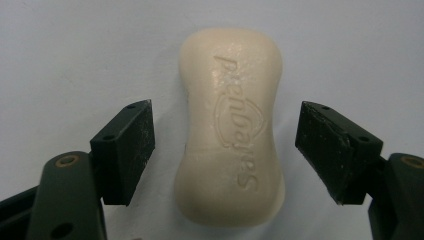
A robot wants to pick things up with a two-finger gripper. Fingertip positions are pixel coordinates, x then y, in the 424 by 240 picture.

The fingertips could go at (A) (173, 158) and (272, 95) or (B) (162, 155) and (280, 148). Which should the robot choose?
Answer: B

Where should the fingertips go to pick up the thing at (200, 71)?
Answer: [[164, 124], [282, 127]]

